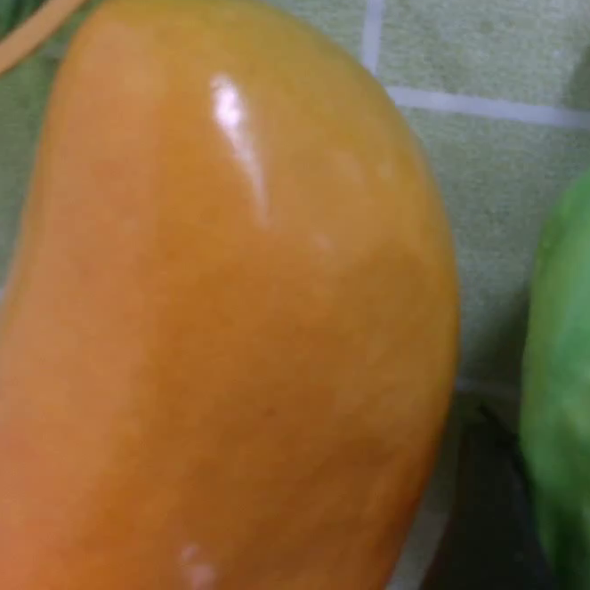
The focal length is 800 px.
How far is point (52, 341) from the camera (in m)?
0.101
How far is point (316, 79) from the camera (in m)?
0.101
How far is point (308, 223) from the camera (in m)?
0.096
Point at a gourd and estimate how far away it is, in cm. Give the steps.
Position in the image: (202, 419)
Opposite edges: (10, 271), (447, 403)
Apparent size = √((447 − 10)² + (403 − 271)²) = 457 px
Physical size ≈ 6.1 cm
Distance from the camera = focal length × physical size ÷ apparent size = 800 × 6.1 ÷ 457 = 10.7 cm
